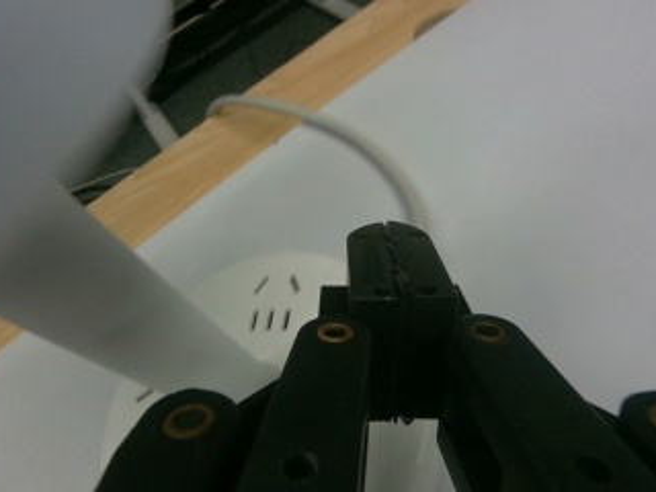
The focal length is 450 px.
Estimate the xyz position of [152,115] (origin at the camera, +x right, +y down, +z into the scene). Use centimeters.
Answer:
(-57.9, -43.1, 148.0)

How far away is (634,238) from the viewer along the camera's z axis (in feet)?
0.543

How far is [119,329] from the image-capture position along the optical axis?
0.288 feet

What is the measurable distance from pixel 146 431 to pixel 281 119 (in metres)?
0.270

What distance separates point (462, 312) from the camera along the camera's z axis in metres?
0.079

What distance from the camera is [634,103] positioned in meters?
0.201

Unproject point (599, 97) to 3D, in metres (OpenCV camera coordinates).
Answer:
(0.132, -0.072, 0.210)

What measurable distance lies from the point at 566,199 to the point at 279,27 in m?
1.700

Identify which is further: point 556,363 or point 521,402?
point 556,363

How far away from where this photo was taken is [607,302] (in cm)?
15.6

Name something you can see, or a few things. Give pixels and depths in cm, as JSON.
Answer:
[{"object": "flat white stem", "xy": [101, 298], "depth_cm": 8.2}]

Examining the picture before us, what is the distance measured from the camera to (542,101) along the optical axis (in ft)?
0.719

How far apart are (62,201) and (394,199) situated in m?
0.158

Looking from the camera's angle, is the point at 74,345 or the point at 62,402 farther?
the point at 62,402

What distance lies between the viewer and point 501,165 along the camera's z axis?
0.670ft

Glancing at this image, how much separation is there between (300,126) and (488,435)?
23.3 cm

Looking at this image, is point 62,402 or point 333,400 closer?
point 333,400

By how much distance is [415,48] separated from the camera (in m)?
0.275
